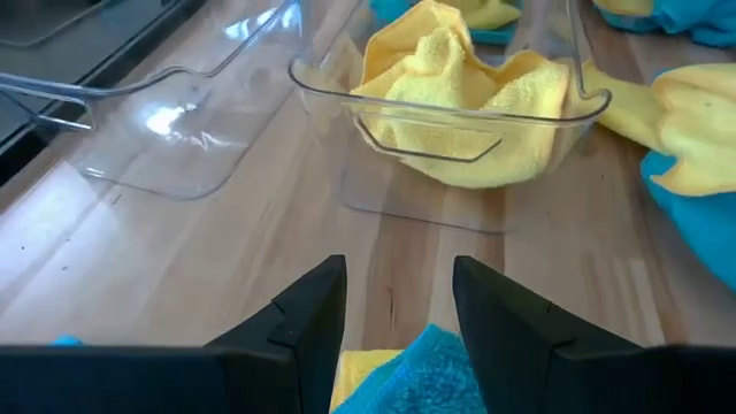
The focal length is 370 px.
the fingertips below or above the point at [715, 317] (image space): above
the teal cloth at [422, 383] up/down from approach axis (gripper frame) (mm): 53 down
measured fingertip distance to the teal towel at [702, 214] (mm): 210
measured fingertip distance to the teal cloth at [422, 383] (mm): 55
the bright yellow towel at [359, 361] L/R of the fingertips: left
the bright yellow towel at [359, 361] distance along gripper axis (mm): 39
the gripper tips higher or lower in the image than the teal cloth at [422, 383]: higher
